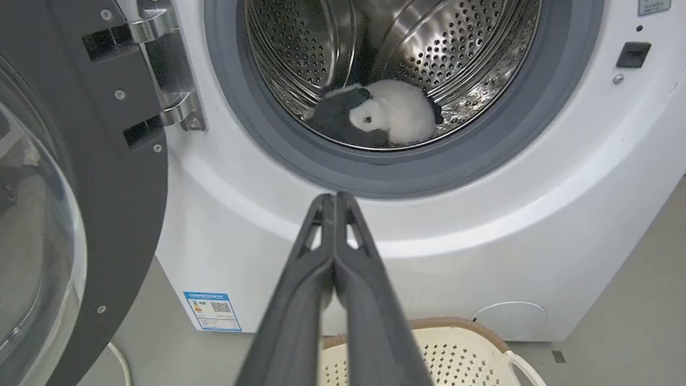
What depth would a depth sensor at the camera report for the point at x=355, y=74? Report lengths in millimetres.
Roughly 679 mm from the viewpoint.

How do the point at x=399, y=148 and the point at x=74, y=305 compare, which is closer to the camera?
Should be the point at x=74, y=305.

Depth of the point at x=150, y=225 from the viewer? Report lengths in millimetres.
The camera is 329 mm from the point at x=150, y=225.

